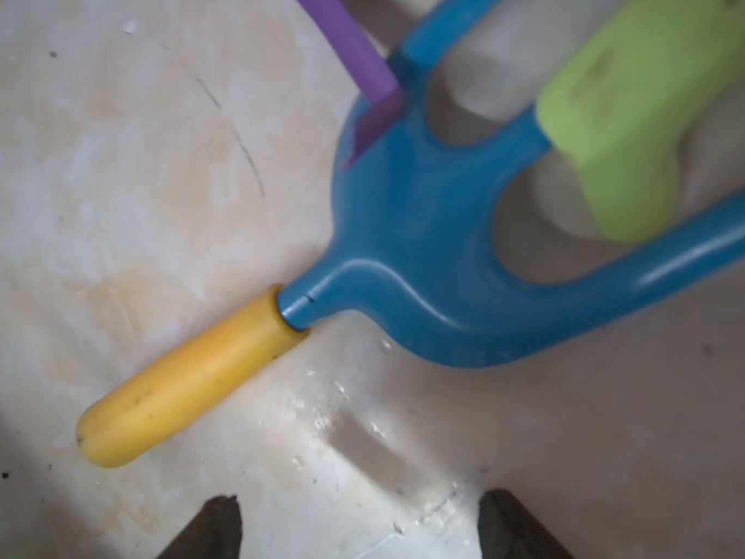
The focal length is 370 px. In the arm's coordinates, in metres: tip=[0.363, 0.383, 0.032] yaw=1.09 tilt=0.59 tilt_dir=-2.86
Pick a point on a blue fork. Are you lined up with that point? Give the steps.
Blue fork: pixel (413, 237)
Going straight down, the gripper lands at: (388, 483)
Error right in the image ≈ 0.014 m
Error up in the image ≈ 0.068 m
Image right, in the arm's axes = (cos(yaw), sin(yaw)) = (cos(1.09), sin(1.09)) = (0.462, 0.887)
Image up, in the arm's axes = (-sin(yaw), cos(yaw)) = (-0.887, 0.462)
Move = error right · image right + error up · image up = 0.014 · (0.462, 0.887) + 0.068 · (-0.887, 0.462) = (-0.054, 0.044) m
New position = tip + move = (0.363, 0.383) + (-0.054, 0.044) = (0.309, 0.427) m
Length of the move = √((-0.054)² + 0.044²) = 0.070 m
Lined up (within 0.02 m)? 0.070 ≥ 0.02, so no
